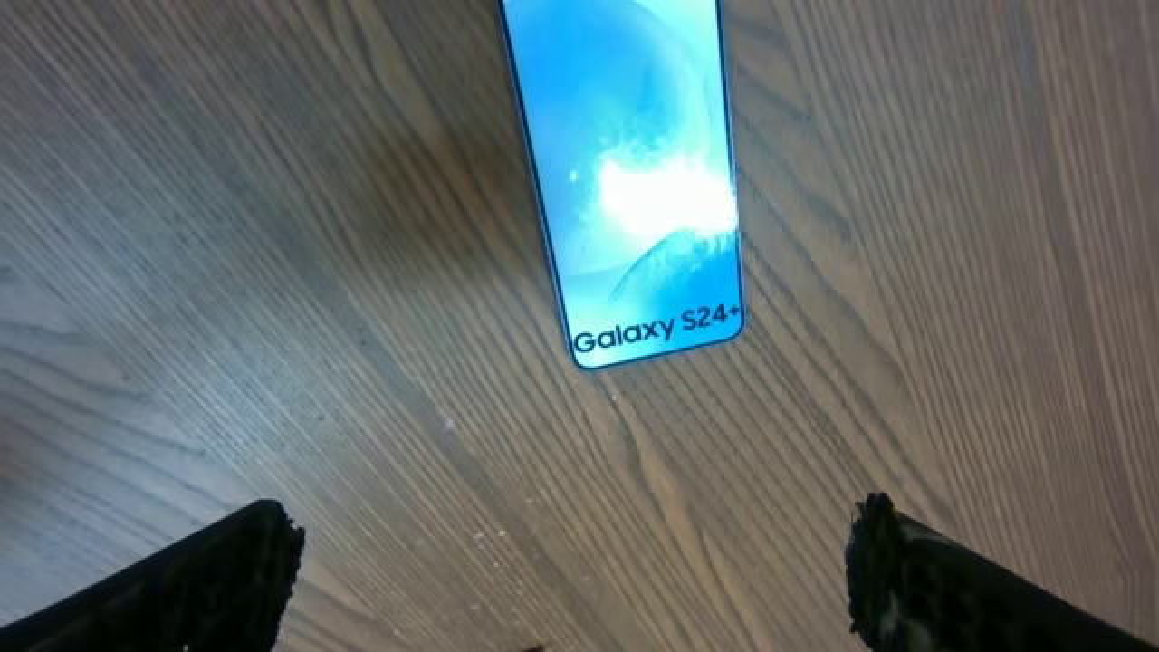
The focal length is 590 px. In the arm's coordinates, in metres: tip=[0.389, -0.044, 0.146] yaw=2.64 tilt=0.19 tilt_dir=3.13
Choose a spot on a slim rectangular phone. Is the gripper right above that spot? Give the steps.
Slim rectangular phone: pixel (618, 60)
Spot straight below the gripper: (517, 274)
Offset right in the picture: about 0.036 m
Offset up in the picture: about 0.078 m
Picture right, in the arm's axes = (cos(yaw), sin(yaw)) = (cos(2.64), sin(2.64)) = (-0.877, 0.481)
Picture up, in the arm's axes = (-sin(yaw), cos(yaw)) = (-0.481, -0.877)
Move = offset right * picture right + offset up * picture up = 0.036 * (-0.877, 0.481) + 0.078 * (-0.481, -0.877) = (-0.069, -0.051) m
Target = tip + move = (0.389, -0.044) + (-0.069, -0.051) = (0.320, -0.095) m
Length of the move = sqrt((-0.069)^2 + (-0.051)^2) = 0.086 m
Lined up (within 0.02 m)? 0.086 >= 0.02, so no
